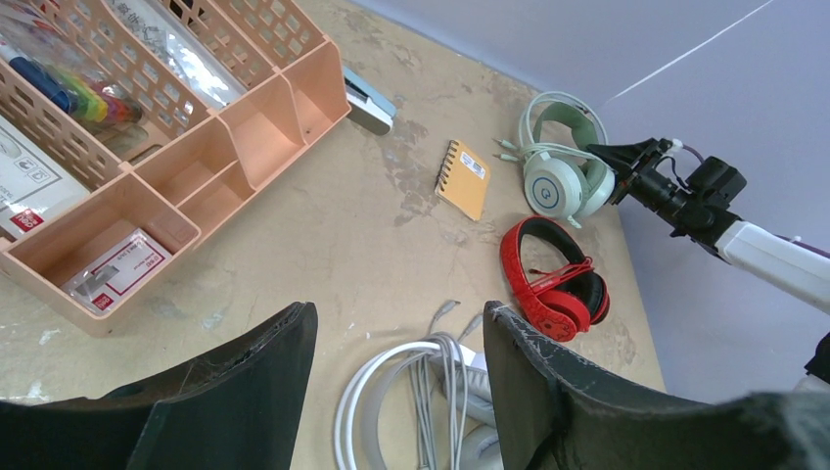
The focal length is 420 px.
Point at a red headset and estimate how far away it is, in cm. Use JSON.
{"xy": [563, 301], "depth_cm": 55.9}
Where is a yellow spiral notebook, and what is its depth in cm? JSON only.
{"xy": [465, 170], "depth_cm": 61.8}
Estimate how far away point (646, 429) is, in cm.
4.6
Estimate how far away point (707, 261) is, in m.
0.77
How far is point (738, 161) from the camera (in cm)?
74.3
